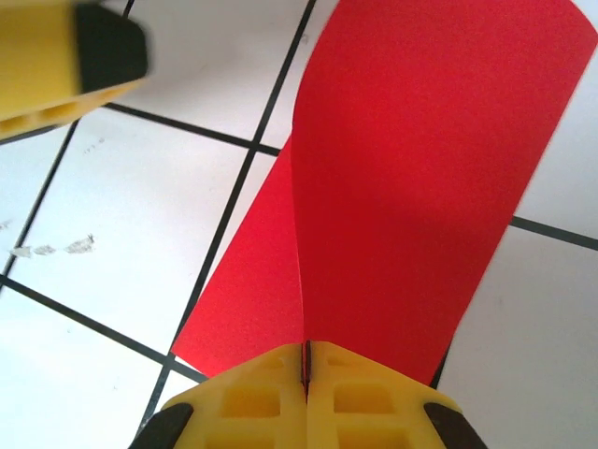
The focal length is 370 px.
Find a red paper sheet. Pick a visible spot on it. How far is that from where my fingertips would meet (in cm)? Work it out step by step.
Where the fingertips would meet: at (306, 364), depth ≈ 9.3 cm
Red paper sheet: at (433, 100), depth ≈ 14.9 cm
Ahead = object depth − fingertip depth = 14.9 − 9.3 = 5.6 cm
Right of the fingertips ≈ 5.2 cm
Down from the fingertips ≈ -8.6 cm
Total distance = √(ahead² + right² + down²) = √(5.6² + 5.2² + (-8.6)²) = 11.5 cm
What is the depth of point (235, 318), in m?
0.152
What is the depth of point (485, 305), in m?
0.134
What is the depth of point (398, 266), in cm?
13.9
